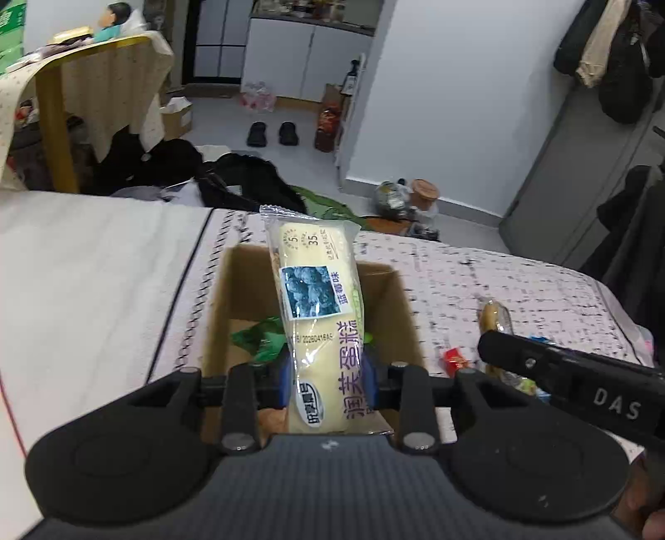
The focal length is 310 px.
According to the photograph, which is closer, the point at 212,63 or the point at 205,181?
the point at 205,181

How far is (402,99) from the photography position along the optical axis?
1.114 m

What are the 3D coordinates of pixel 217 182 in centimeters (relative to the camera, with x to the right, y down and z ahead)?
(-35.0, -29.8, 90.1)

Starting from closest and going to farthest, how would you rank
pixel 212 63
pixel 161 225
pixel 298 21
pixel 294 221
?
1. pixel 294 221
2. pixel 161 225
3. pixel 298 21
4. pixel 212 63

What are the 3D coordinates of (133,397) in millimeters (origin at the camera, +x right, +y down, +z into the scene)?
(-56, 35, 71)

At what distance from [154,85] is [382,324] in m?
0.780

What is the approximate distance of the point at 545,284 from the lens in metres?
0.465

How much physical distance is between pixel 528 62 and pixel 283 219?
4.830 feet

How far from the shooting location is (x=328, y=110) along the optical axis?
156.2 cm

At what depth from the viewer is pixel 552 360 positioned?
9.3cm

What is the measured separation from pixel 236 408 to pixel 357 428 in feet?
0.257

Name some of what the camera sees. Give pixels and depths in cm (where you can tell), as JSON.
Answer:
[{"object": "open cardboard box", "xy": [224, 299]}, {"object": "long yellow cake packet", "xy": [320, 315], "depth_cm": 14.3}, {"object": "red packet", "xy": [455, 359], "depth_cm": 32.0}]

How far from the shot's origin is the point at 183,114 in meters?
1.463

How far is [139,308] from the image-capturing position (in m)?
0.299

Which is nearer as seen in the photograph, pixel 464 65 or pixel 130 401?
pixel 130 401

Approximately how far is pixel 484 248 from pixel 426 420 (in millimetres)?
1559

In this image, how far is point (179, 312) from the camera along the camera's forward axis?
12.22 inches

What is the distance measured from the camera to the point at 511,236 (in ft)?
4.795
